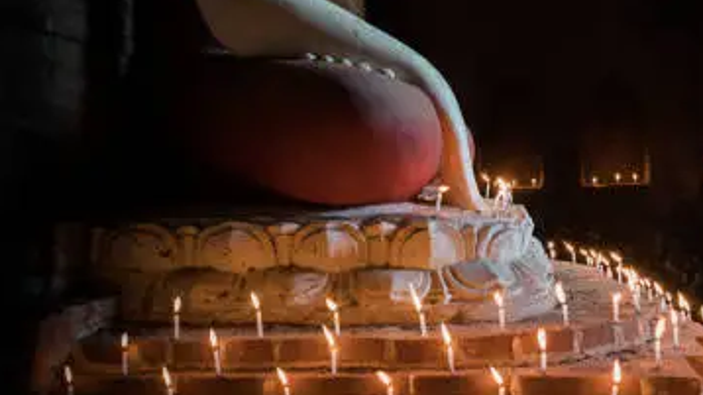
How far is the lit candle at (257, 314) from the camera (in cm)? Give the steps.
Opposite edges: (253, 291), (262, 337)
True size: about 12.5 cm
Size in the image = sqrt((262 - 253)^2 + (337 - 291)^2) = 47 px
Focal length: about 930 px
Depth = focal length * true size / size in the image = 930 * 12.5 / 47 = 247.3 cm
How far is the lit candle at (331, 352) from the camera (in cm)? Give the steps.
Opposite edges: (326, 325), (336, 373)
True size: about 12.3 cm
Size in the image = sqrt((336 - 326)^2 + (373 - 325)^2) = 49 px
Depth = focal length * true size / size in the image = 930 * 12.3 / 49 = 233.4 cm
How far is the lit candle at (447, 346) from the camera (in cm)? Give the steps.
Opposite edges: (443, 323), (453, 371)
True size: about 12.1 cm
Size in the image = sqrt((453 - 443)^2 + (371 - 323)^2) = 49 px
Depth = focal length * true size / size in the image = 930 * 12.1 / 49 = 229.7 cm
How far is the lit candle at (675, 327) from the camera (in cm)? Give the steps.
Opposite edges: (675, 310), (675, 347)
True size: about 10.3 cm
Size in the image = 347 - 310 = 37 px
Depth = focal length * true size / size in the image = 930 * 10.3 / 37 = 258.9 cm
